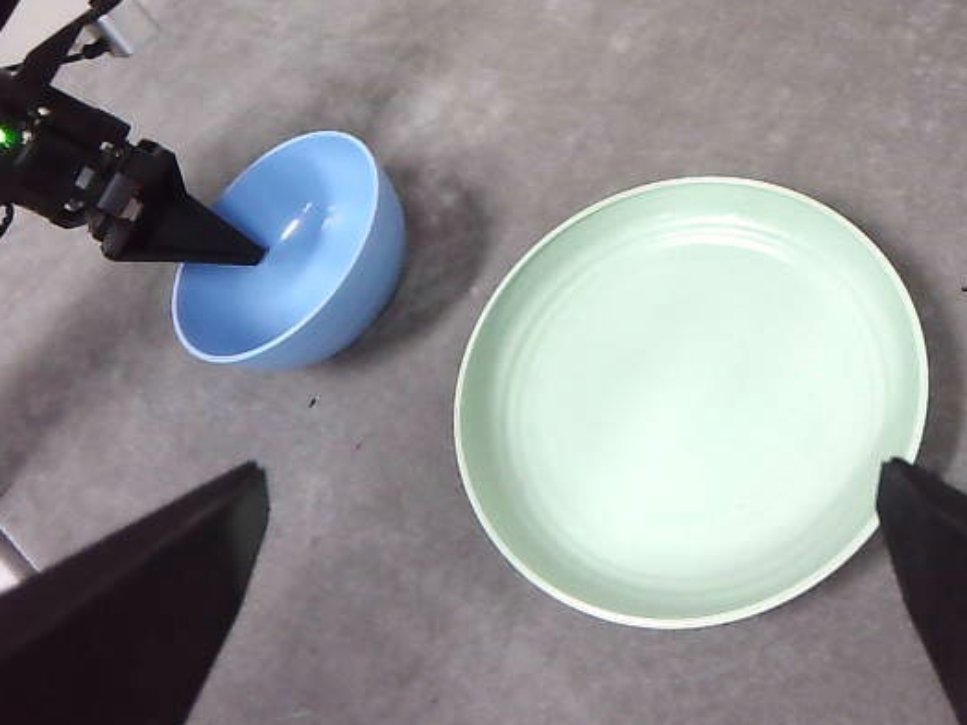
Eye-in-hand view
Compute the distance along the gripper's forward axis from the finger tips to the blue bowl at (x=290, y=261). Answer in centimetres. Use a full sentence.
Along where the gripper points, the separation between its tips and the blue bowl at (x=290, y=261) is 35.3 cm.
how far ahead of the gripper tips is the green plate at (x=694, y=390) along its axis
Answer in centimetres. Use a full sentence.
The approach depth from the fingertips to the green plate at (x=694, y=390) is about 22.1 cm.
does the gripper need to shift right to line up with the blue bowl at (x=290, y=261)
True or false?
False.
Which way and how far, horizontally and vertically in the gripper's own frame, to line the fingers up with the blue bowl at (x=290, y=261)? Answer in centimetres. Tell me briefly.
Shift 16.4 cm left and 8.9 cm down.
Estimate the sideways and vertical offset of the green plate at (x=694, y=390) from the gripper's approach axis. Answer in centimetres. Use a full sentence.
It's 5.4 cm right and 10.3 cm down in the gripper's frame.
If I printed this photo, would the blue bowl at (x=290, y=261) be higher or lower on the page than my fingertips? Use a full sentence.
The blue bowl at (x=290, y=261) is higher in the photo.
